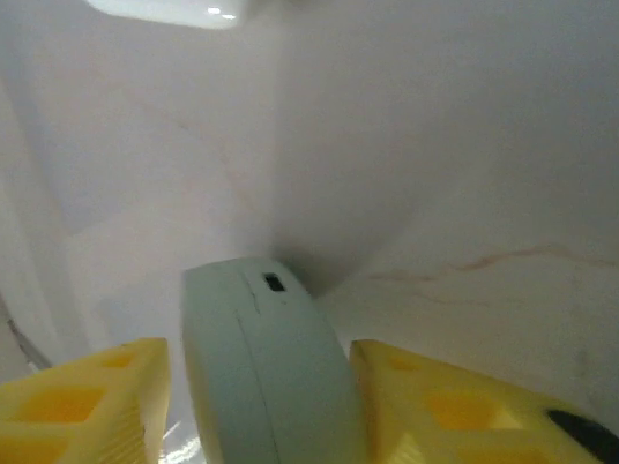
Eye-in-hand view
What's the z-distance of the green case seen at [273, 384] from the camera? Report lengths in cm. No need to be exact. Answer in JSON. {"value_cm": 7}
